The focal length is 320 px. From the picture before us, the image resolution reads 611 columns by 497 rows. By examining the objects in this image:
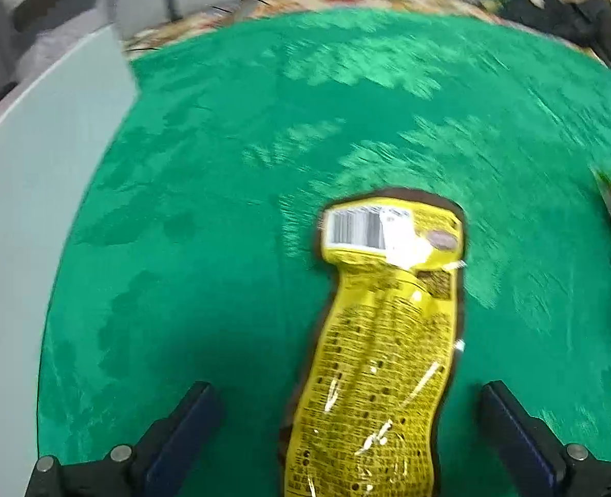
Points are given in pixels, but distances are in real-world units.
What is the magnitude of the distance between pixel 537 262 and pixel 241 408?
0.15 metres

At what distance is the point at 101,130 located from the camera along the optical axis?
0.737ft

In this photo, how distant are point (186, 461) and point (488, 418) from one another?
104 millimetres

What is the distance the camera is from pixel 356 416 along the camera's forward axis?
0.08m

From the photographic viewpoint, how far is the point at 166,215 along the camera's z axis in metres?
0.17

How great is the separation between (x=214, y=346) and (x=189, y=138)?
159 mm

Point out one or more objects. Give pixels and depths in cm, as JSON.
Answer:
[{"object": "yellow snack pouch", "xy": [379, 369], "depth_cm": 9.1}]

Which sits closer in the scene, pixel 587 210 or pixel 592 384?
pixel 592 384

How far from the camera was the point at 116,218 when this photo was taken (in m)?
0.18

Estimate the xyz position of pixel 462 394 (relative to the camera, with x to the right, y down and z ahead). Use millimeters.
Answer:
(59, 54, 99)

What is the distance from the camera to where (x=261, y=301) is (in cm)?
13.2

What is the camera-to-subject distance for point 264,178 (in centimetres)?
17.5

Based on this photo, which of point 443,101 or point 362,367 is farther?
point 443,101

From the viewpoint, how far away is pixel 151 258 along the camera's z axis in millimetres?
155

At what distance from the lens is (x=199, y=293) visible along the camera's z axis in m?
0.14

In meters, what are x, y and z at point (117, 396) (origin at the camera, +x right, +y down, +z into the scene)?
(-0.089, 0.062, 0.115)

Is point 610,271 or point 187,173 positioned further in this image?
point 187,173

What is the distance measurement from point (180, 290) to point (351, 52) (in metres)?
0.28
